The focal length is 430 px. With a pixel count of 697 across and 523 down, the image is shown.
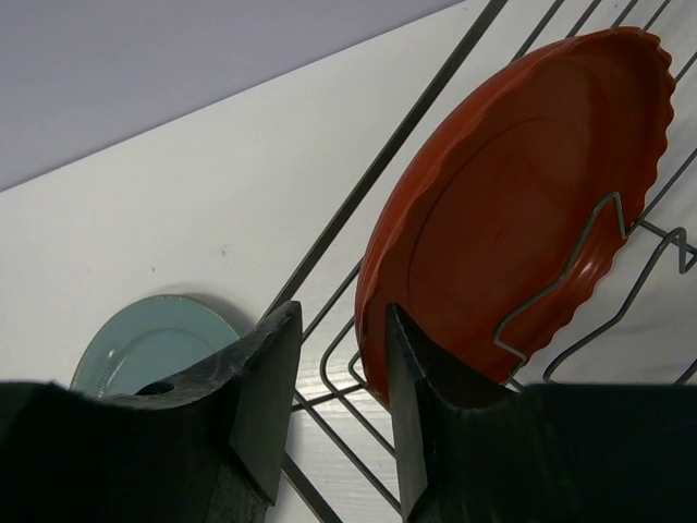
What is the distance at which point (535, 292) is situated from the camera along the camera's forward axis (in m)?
0.20

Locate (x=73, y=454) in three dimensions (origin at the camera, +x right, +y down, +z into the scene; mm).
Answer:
(-26, 18, 39)

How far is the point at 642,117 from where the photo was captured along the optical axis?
16.1cm

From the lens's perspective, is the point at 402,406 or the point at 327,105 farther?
the point at 327,105

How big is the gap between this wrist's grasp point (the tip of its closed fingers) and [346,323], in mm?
155

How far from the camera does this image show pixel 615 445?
3.1 centimetres

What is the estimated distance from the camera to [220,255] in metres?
0.36

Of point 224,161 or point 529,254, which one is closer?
point 529,254

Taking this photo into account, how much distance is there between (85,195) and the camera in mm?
452

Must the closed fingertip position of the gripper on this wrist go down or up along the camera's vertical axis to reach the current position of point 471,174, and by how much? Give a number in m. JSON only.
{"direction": "up", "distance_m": 0.049}

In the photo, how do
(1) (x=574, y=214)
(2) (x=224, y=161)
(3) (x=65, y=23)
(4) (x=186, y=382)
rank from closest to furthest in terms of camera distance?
(4) (x=186, y=382)
(1) (x=574, y=214)
(3) (x=65, y=23)
(2) (x=224, y=161)

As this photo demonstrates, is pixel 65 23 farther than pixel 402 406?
Yes

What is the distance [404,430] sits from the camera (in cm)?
8.8

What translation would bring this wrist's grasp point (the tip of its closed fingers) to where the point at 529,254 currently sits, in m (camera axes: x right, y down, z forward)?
(0.082, -0.021, 0.040)

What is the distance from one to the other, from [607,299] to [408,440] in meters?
0.20

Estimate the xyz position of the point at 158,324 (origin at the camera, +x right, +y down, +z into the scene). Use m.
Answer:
(-0.166, 0.055, 0.354)

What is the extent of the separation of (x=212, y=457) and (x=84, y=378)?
0.39 m

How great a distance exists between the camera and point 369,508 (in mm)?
273

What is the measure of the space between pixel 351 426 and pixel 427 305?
0.495 feet

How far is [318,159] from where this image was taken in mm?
338

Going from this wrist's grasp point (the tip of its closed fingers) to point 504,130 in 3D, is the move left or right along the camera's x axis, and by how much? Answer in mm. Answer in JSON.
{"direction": "right", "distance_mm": 56}

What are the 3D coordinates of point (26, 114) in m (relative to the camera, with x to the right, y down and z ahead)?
(-0.305, -0.132, 0.389)

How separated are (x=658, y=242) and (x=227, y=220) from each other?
1.010ft

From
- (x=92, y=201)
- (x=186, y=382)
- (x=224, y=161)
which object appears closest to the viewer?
(x=186, y=382)

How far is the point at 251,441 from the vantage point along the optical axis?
8.5cm

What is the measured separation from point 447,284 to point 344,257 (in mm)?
144

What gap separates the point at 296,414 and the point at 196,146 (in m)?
0.26
